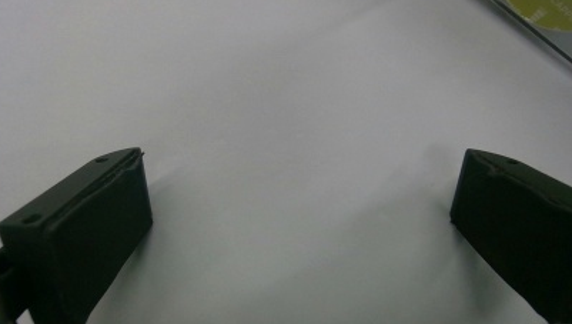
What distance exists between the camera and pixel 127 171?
0.237 feet

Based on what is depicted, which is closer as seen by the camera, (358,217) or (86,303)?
(86,303)

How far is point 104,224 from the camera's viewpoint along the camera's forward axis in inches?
2.55

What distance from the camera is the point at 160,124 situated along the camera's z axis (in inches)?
4.15

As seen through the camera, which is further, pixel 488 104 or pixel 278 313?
pixel 488 104

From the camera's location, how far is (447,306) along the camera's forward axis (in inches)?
3.37

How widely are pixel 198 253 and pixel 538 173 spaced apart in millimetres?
86

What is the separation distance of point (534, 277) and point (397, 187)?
0.043m

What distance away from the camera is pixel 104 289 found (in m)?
0.066

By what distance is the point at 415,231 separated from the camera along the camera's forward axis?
0.093m

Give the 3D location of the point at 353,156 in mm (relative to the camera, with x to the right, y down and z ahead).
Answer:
(22, -2, 103)

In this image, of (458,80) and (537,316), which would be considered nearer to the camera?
(537,316)

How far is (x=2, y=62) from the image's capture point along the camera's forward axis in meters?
0.114

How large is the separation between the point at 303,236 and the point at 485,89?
3.46 inches

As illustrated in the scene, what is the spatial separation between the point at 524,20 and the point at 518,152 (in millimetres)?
63

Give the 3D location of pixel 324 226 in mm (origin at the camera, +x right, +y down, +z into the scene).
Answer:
(12, 19, 93)

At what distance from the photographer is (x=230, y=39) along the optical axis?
0.121 m

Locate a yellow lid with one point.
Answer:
[545,7]
